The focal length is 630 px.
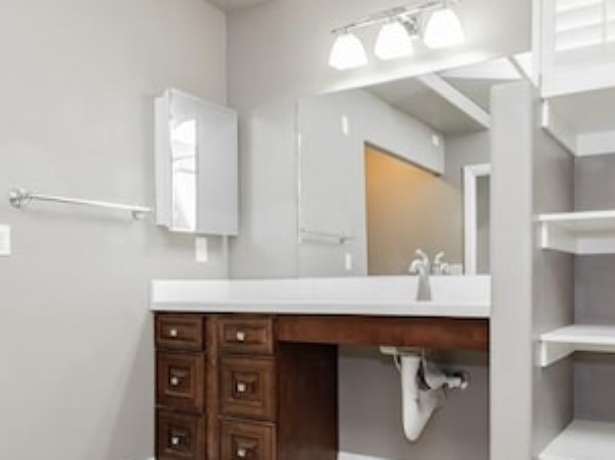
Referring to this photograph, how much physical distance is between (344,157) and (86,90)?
44.5 inches

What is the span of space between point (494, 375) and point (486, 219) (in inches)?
31.3

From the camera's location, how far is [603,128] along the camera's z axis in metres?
2.30

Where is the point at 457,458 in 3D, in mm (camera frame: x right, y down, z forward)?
(630, 967, 2563)

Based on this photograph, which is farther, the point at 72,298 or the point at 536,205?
the point at 72,298

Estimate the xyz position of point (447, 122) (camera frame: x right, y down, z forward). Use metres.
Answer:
(0.56, -0.42, 2.63)

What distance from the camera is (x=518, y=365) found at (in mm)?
1762

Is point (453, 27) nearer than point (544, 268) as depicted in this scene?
No

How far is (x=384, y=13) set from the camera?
113 inches

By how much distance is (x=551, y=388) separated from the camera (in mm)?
1970

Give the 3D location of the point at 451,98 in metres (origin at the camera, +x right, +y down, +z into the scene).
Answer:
(0.58, -0.52, 2.65)

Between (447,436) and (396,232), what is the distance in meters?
0.90

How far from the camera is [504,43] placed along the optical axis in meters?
2.58

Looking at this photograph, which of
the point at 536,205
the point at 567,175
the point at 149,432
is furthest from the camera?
the point at 149,432

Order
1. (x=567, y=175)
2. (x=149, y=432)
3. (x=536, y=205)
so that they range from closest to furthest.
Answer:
(x=536, y=205)
(x=567, y=175)
(x=149, y=432)

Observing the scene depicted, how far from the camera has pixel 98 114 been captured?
2666 mm

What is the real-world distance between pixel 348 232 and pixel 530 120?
1198mm

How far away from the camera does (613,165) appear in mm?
2326

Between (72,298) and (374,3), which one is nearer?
(72,298)

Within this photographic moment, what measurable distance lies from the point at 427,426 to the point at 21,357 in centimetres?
166

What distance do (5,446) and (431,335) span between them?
5.12ft

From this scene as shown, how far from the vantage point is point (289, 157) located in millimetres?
3107

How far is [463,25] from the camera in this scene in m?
2.69
